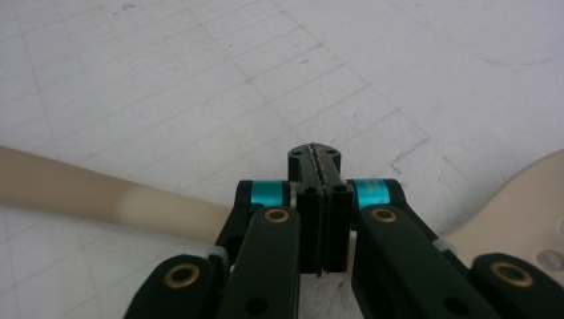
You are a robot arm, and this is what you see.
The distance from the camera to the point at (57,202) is 11 cm.
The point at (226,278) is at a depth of 6 cm.
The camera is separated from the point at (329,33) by 17 cm.
